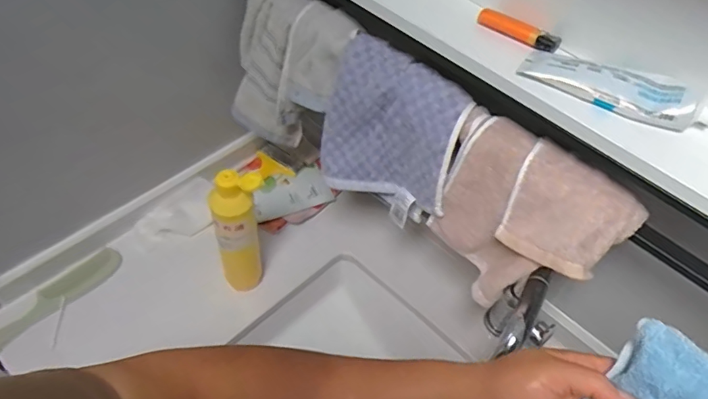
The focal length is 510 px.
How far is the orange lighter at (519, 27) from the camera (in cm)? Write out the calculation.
Edge pixels: (478, 13), (558, 47)
Real size ≈ 8.5 cm
Size in the image = √((558 - 478)² + (47 - 13)²) = 87 px
Depth = focal length × real size / size in the image = 510 × 8.5 / 87 = 49.8 cm
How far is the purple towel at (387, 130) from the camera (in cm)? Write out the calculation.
Edge pixels: (386, 42), (338, 189)
Real size ≈ 18.0 cm
Size in the image = √((386 - 338)² + (189 - 42)²) = 155 px
Depth = focal length × real size / size in the image = 510 × 18.0 / 155 = 59.2 cm
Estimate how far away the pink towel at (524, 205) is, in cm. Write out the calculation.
Edge pixels: (465, 120), (640, 227)
Real size ≈ 21.2 cm
Size in the image = √((640 - 465)² + (227 - 120)²) = 205 px
Depth = focal length × real size / size in the image = 510 × 21.2 / 205 = 52.7 cm
